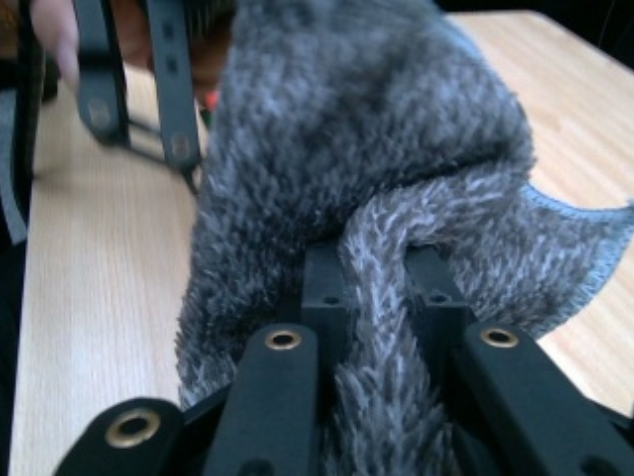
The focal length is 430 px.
Need to know the nearer one: the point at (x=20, y=409) or the point at (x=165, y=143). -> the point at (x=165, y=143)
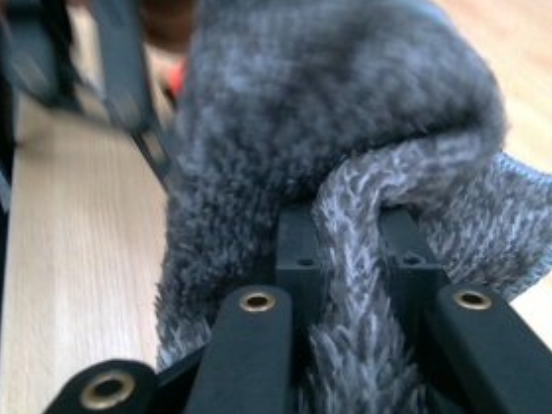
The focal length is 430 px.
Need to know the nearer one: the point at (x=341, y=383) or the point at (x=123, y=341). -> the point at (x=341, y=383)
